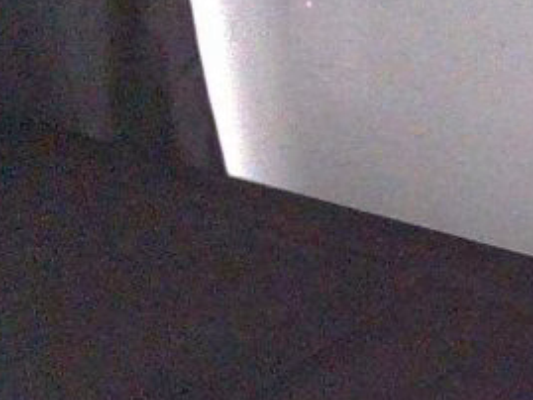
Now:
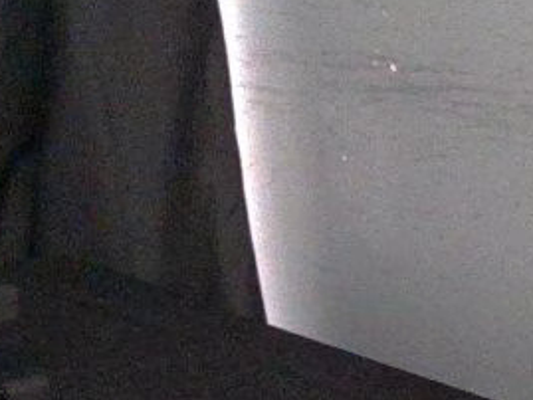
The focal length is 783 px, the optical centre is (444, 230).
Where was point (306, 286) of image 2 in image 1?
[274, 144]
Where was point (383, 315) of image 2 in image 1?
[358, 181]
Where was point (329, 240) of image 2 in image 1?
[297, 100]
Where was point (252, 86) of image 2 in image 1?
out of view
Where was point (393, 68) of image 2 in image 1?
out of view
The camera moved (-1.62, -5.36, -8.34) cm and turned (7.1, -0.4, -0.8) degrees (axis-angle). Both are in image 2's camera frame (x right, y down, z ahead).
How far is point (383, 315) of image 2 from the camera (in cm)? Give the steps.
Same point in image 1: (358, 181)
Lens distortion: small
Corrected for the turn = (358, 181) rotated by (-7.1, 0.4, 0.8) degrees = (364, 277)
Disparity in y = 277 - 315 = -38 px
Pixels from centre = 277 - 230 = 47 px
Depth = (focal length · move down - pixels from centre · move ahead) / disparity = (783 · (-5.36) - 47 · (-8.34)) / (-38) = (-4196.88 - (-391.98)) / (-38) = -3804.9 / (-38) = 100.1 cm
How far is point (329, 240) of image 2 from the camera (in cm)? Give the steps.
Same point in image 1: (297, 100)
Lens distortion: small
Corrected for the turn = (297, 100) rotated by (-7.1, 0.4, 0.8) degrees = (306, 196)
Disparity in y = 196 - 240 = -44 px
Pixels from centre = 196 - 230 = -34 px
Depth = (focal length · move down - pixels from centre · move ahead) / disparity = (783 · (-5.36) - (-34) · (-8.34)) / (-44) = (-4196.88 - 283.56) / (-44) = -4480.44 / (-44) = 101.8 cm
